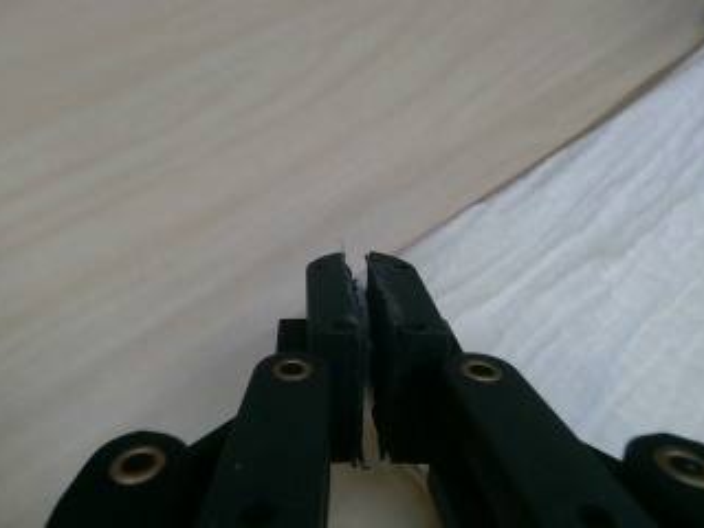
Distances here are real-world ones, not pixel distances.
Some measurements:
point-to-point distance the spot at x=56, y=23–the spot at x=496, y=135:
0.220m.
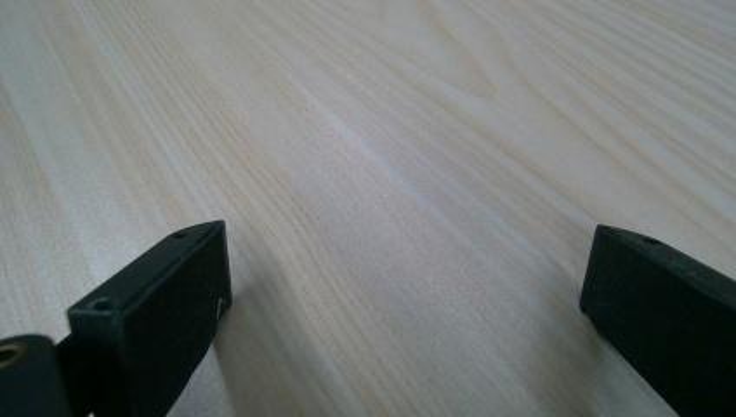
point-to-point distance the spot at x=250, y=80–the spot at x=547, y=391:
0.131m.
